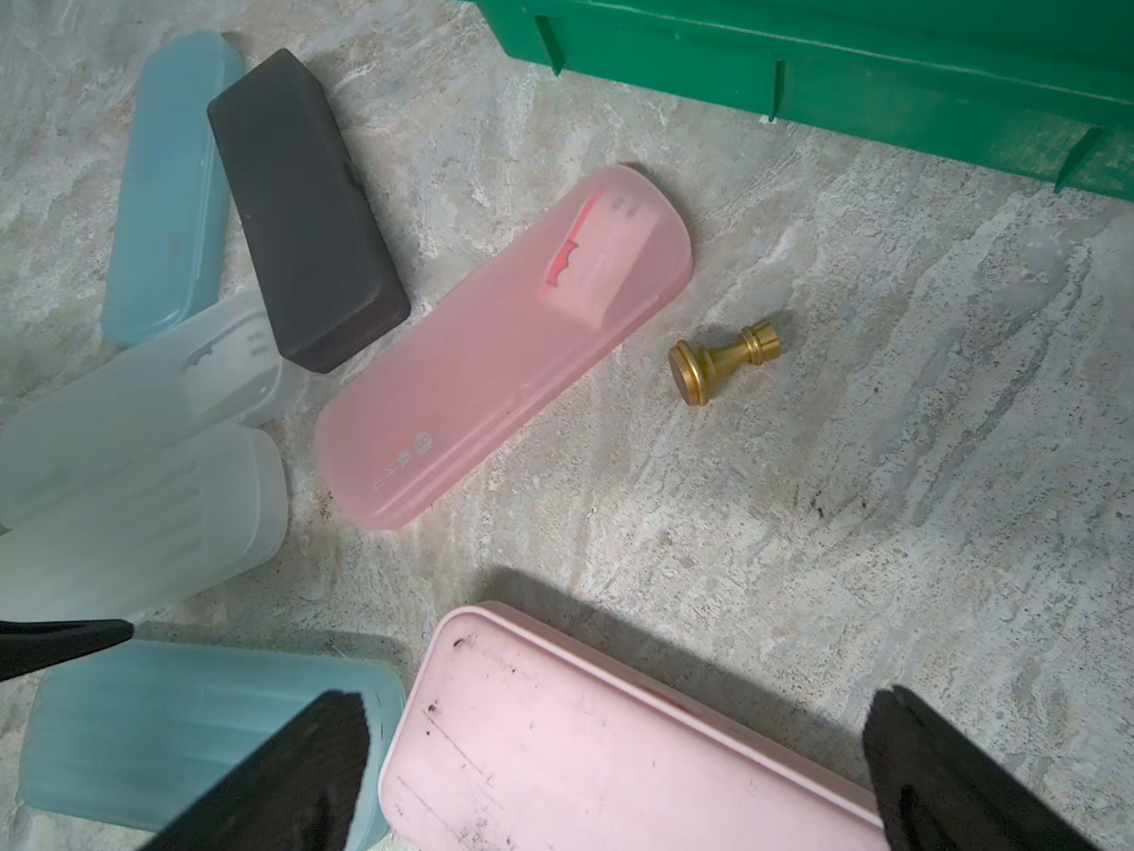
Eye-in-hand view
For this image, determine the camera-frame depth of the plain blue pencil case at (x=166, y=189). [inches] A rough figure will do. About 13 in from the camera.
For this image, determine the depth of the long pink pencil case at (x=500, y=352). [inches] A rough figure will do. About 10 in from the camera.
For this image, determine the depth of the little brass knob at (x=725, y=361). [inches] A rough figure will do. About 9 in from the camera.
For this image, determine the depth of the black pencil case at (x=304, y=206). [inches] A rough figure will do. About 11 in from the camera.
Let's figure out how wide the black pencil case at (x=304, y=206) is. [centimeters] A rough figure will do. 7 cm wide.
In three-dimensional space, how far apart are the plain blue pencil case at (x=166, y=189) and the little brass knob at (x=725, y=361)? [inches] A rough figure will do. It comes to 15 in.
